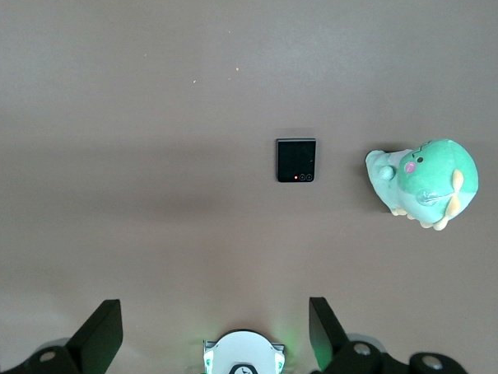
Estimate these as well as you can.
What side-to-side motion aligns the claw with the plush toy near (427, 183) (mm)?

284 to the right

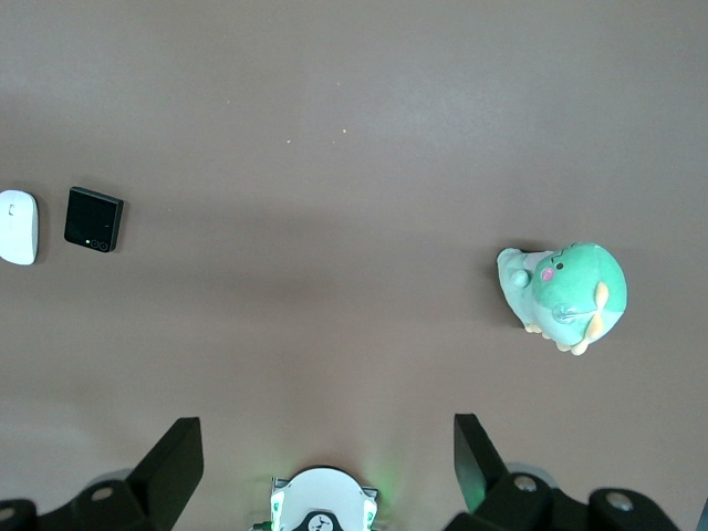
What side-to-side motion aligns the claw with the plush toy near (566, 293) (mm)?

254 to the right

